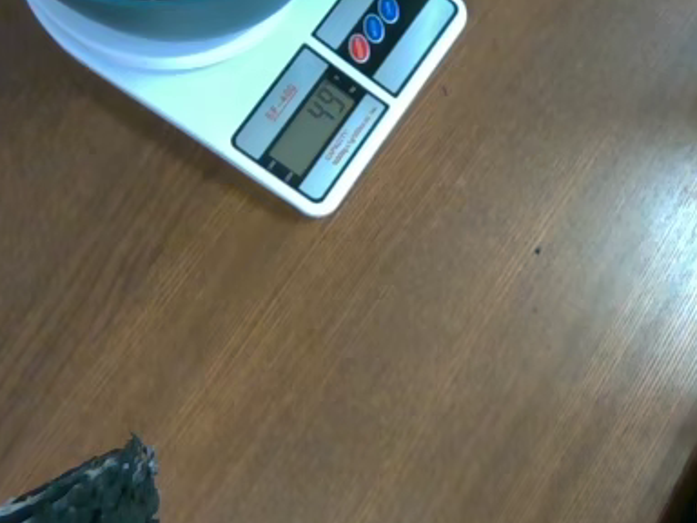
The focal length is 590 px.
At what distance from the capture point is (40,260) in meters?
0.330

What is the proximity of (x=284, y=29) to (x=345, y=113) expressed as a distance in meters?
0.054

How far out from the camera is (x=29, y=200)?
0.335m

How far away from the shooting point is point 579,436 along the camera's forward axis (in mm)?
314

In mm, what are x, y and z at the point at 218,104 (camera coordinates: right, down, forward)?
(-65, -81, 318)

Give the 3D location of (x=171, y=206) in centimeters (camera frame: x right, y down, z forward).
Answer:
(-9.3, -2.9, 33.4)

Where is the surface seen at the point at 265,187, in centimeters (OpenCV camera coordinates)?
(-4.4, -4.0, 33.5)

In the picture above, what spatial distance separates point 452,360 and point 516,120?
5.74 inches

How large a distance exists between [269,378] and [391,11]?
21.1cm

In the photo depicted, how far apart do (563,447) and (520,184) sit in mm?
152

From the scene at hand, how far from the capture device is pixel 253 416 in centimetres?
31.7

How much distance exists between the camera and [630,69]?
1.134ft

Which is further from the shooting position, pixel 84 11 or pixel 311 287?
pixel 311 287

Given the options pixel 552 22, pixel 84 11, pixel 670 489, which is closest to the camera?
pixel 84 11

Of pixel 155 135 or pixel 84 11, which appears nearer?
pixel 84 11

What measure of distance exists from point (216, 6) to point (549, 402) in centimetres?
25.4

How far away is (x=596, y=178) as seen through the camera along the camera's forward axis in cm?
33.5

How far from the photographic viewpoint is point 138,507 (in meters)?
0.096

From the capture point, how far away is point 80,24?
30.5cm

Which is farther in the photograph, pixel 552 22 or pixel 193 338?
pixel 552 22

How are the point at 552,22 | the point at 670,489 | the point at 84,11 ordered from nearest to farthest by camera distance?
1. the point at 84,11
2. the point at 670,489
3. the point at 552,22

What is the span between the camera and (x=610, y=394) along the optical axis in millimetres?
317

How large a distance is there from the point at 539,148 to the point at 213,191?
0.187 m
